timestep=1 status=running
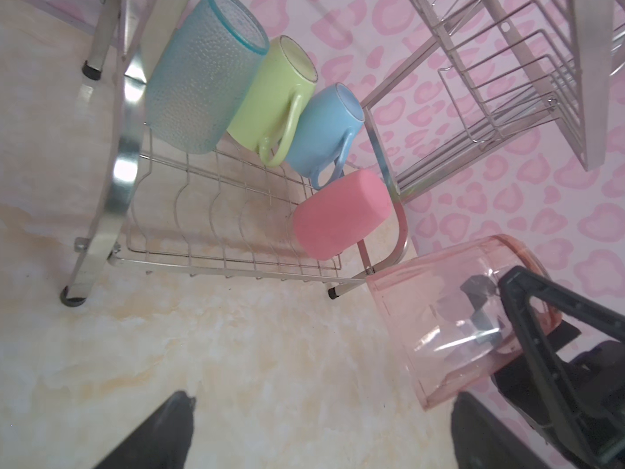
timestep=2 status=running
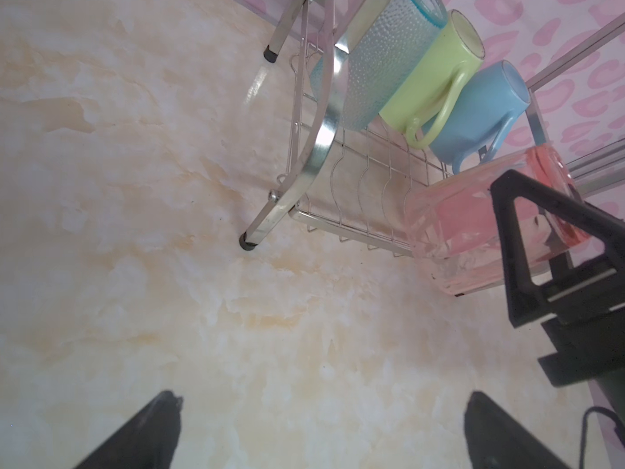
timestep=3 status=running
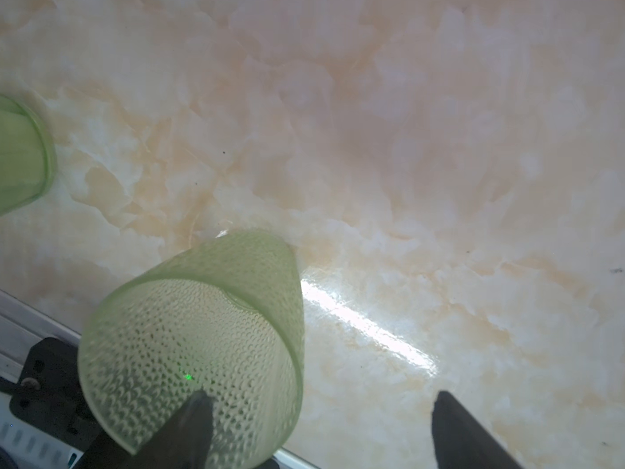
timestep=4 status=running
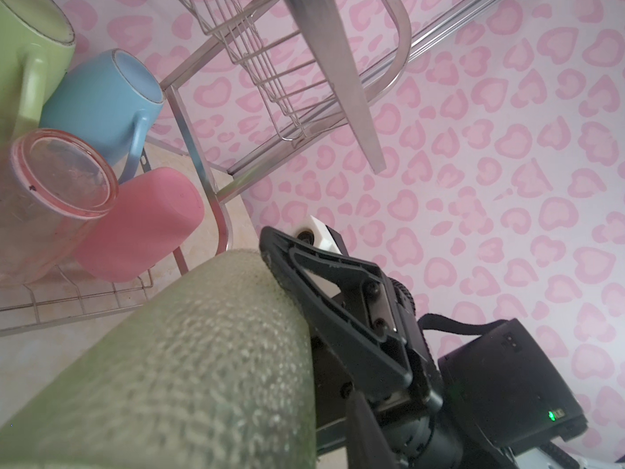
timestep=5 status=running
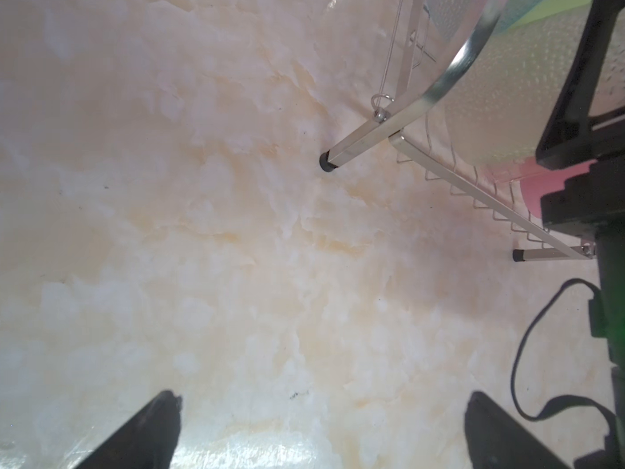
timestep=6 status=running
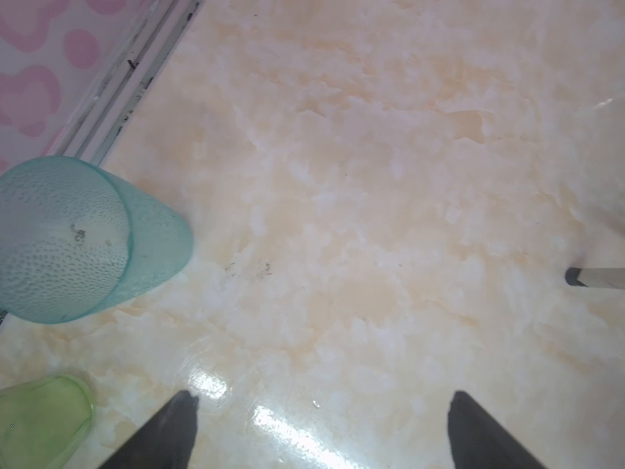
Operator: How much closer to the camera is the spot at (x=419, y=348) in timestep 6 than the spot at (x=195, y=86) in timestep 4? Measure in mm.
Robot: 266
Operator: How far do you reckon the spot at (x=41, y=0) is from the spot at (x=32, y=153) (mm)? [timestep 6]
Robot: 129
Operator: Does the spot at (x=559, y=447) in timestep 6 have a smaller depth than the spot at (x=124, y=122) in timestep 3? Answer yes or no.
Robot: No.
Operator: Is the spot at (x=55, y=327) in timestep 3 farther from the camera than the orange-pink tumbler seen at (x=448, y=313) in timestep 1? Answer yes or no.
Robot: Yes.
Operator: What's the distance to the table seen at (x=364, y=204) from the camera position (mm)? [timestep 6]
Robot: 272
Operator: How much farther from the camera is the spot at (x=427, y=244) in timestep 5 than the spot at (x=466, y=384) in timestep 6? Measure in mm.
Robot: 54
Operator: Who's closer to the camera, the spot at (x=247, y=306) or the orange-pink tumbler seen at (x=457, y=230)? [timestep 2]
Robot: orange-pink tumbler seen at (x=457, y=230)
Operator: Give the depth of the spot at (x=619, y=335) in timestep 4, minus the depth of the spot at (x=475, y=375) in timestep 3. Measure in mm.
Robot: 375
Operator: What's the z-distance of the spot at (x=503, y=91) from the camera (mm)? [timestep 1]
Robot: 646
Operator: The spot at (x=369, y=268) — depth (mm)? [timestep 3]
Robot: 190
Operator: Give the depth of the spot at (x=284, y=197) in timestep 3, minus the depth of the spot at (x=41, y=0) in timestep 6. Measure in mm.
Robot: -61
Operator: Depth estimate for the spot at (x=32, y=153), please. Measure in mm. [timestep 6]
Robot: 299
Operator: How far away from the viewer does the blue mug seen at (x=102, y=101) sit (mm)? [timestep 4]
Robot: 286
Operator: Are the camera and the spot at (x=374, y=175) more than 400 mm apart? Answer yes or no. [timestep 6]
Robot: No.
